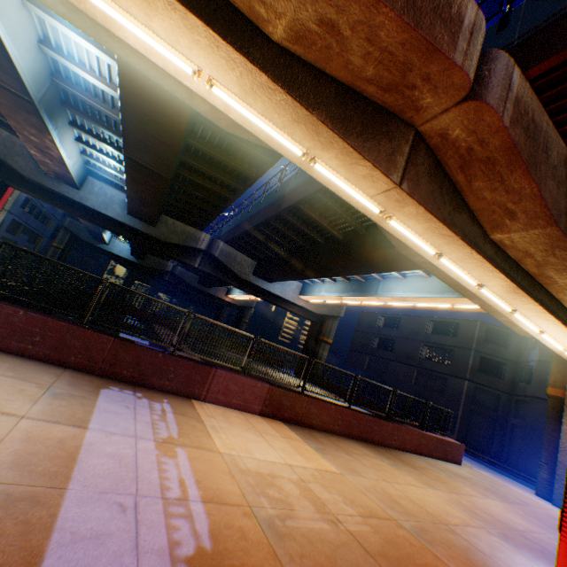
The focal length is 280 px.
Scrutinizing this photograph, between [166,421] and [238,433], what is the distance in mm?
1693

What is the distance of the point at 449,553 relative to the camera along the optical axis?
4590 mm

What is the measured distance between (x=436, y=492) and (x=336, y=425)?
3351 mm

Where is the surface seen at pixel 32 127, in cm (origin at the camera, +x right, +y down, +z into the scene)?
(-1187, -739, 1340)

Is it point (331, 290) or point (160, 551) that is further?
point (331, 290)

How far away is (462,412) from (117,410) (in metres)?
30.7

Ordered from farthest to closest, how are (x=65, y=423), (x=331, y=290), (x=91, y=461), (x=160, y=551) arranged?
(x=331, y=290), (x=65, y=423), (x=91, y=461), (x=160, y=551)

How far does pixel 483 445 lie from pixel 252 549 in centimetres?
3145

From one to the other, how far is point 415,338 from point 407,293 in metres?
19.0

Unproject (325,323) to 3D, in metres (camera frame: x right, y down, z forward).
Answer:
(4.62, 4.43, 31.12)

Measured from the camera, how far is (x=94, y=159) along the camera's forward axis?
1797 cm

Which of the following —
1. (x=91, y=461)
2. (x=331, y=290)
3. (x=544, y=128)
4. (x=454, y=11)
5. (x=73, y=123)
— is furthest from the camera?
(x=331, y=290)

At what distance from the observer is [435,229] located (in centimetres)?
715

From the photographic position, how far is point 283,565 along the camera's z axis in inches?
118

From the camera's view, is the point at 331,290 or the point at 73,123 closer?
the point at 73,123

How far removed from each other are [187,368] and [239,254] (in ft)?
62.1

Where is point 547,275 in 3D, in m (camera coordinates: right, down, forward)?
(7.89, -0.22, 8.46)

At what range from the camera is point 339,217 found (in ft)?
48.2

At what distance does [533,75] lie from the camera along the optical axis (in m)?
5.94

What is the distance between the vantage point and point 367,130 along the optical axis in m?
5.78

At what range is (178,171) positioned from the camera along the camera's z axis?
599 inches

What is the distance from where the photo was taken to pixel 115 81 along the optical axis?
35.4 feet

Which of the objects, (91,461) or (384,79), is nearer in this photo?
(91,461)
